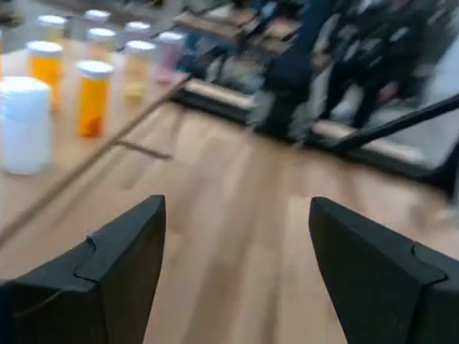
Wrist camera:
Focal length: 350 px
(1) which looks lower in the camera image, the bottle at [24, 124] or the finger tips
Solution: The finger tips.
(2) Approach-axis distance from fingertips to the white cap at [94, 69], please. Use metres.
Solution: 0.184 metres.
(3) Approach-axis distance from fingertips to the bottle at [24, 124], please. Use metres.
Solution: 0.119 metres.
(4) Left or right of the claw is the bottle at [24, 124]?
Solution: Left.
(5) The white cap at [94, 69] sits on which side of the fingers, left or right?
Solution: Left.
